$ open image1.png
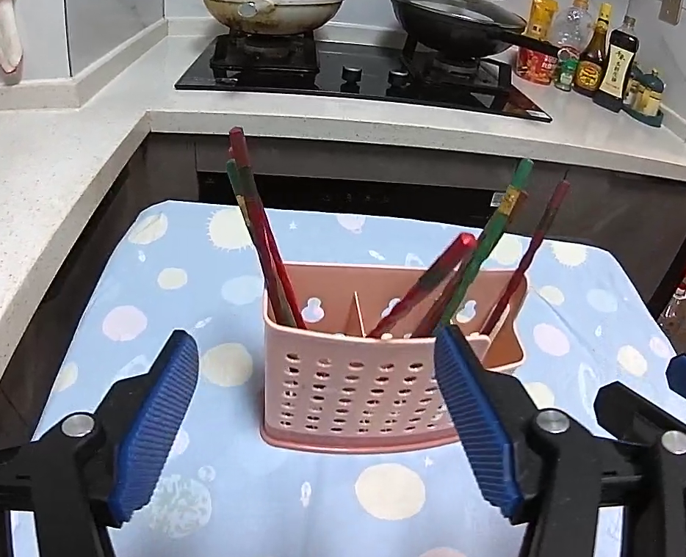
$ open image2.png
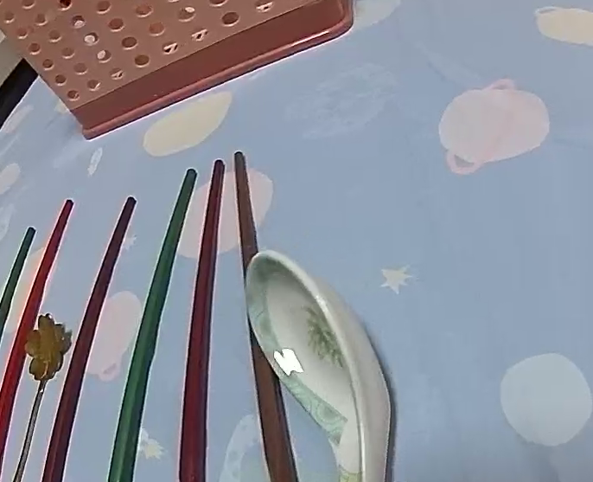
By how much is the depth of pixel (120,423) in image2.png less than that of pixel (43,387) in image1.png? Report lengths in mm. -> 234mm
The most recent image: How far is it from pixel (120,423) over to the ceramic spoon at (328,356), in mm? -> 80mm
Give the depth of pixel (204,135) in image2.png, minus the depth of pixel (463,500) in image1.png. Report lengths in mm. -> -62mm
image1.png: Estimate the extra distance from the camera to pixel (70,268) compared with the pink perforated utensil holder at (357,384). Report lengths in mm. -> 154mm
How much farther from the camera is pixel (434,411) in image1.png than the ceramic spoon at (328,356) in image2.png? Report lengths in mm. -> 178mm
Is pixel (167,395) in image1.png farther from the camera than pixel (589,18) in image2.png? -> no
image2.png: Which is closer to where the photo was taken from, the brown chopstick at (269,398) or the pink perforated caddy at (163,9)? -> the brown chopstick
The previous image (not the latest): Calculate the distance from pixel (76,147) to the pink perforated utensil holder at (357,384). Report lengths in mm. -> 518mm
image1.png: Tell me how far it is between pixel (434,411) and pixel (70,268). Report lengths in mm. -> 401mm
